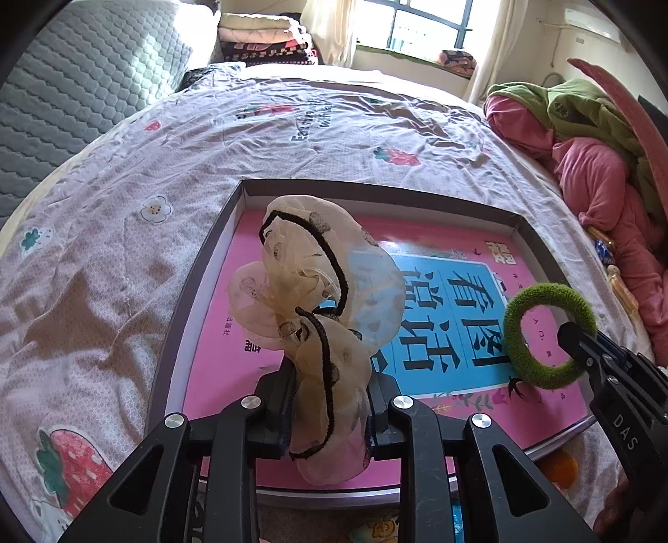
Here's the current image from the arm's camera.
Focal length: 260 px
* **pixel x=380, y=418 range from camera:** 7.1 centimetres.
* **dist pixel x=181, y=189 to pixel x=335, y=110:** 36.0 centimetres.
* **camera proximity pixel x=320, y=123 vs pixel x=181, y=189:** Pixel x=181, y=189.
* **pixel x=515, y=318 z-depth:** 14.0 centimetres.
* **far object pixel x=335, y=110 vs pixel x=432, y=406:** Pixel x=335, y=110.
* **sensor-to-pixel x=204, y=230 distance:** 20.1 centimetres.
